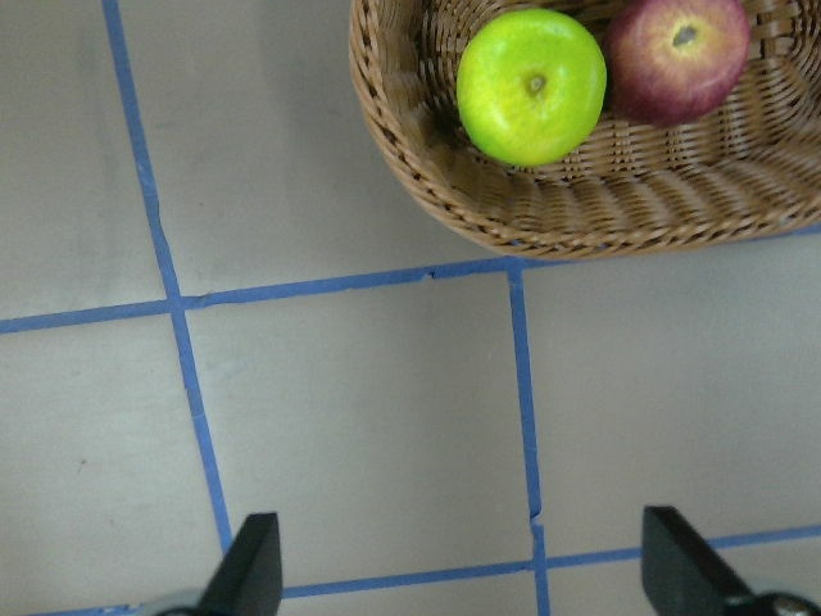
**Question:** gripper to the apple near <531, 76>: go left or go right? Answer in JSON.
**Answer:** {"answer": "right"}

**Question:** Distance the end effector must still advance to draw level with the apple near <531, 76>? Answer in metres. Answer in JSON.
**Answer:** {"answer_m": 0.167}

